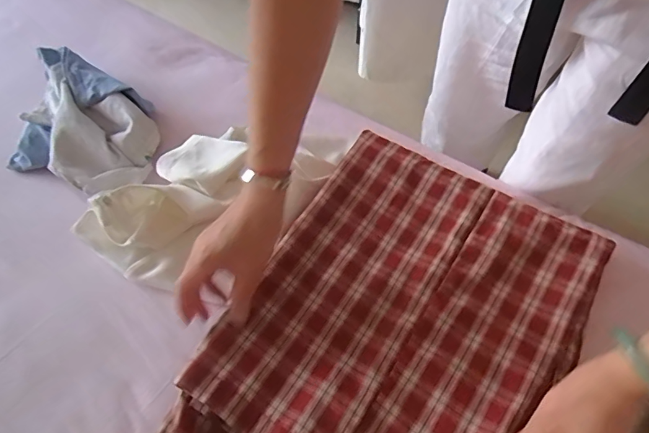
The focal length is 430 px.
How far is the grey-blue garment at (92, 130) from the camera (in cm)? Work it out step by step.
Edges: (20, 115), (155, 151)
Actual size ≈ 19.6 cm
Size in the image = sqrt((155 - 20)^2 + (151 - 115)^2) = 140 px
Depth = focal length * actual size / size in the image = 430 * 19.6 / 140 = 60.2 cm
